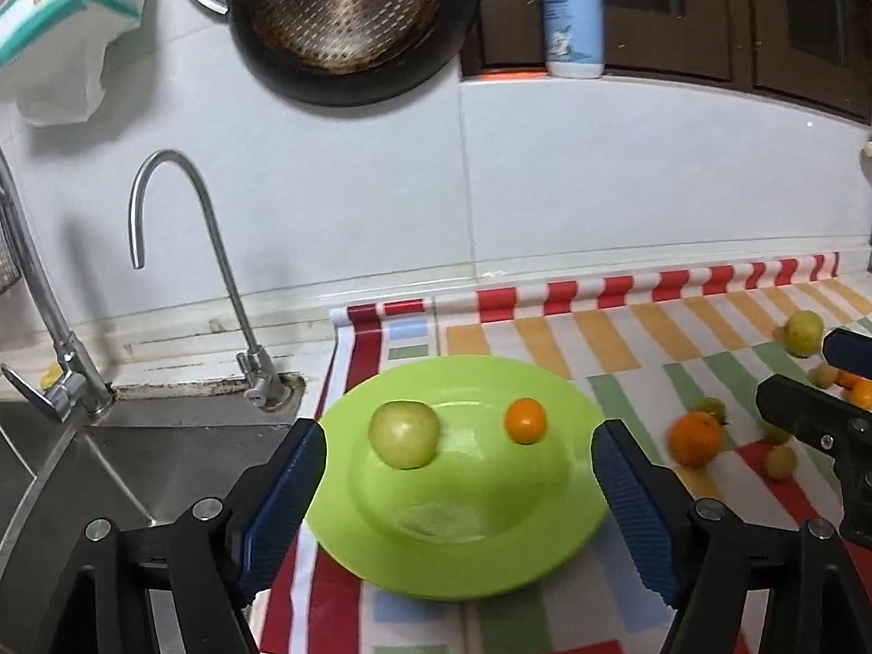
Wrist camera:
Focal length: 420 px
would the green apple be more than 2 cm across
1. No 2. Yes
2
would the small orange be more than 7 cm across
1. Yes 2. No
2
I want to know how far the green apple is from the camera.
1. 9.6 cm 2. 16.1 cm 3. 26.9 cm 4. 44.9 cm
3
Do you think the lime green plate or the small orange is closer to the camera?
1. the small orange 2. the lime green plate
2
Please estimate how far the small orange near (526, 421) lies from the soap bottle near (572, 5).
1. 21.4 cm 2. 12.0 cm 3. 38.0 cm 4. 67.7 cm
3
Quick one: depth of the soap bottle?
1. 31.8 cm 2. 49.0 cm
1
